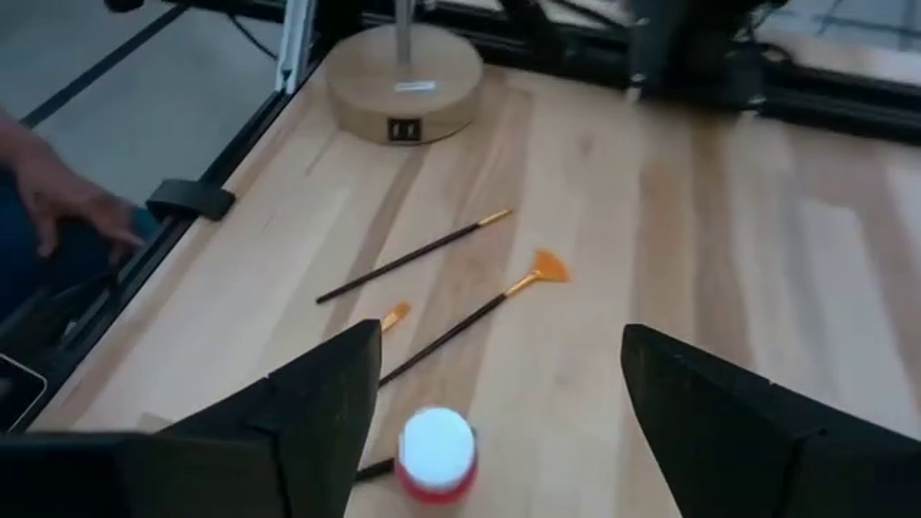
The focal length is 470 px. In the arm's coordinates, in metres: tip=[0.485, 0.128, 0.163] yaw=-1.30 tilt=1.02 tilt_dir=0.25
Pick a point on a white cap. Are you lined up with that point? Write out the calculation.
White cap: pixel (436, 455)
Spot straight below the gripper: (481, 440)
Gap right in the image ~ -0.016 m
Gap up in the image ~ -0.006 m
Image right, in the arm's axes = (cos(yaw), sin(yaw)) = (cos(-1.30), sin(-1.30)) = (0.267, -0.964)
Image up, in the arm's axes = (-sin(yaw), cos(yaw)) = (0.964, 0.267)
Move = gap right * image right + gap up * image up = -0.016 * (0.267, -0.964) + (-0.006) * (0.964, 0.267) = (-0.010, 0.014) m
New position = tip + move = (0.485, 0.128) + (-0.010, 0.014) = (0.475, 0.142) m
Length of the move = sqrt((-0.010)**2 + 0.014**2) = 0.017 m
Lined up (within 0.02 m)? 0.017 < 0.02, so yes
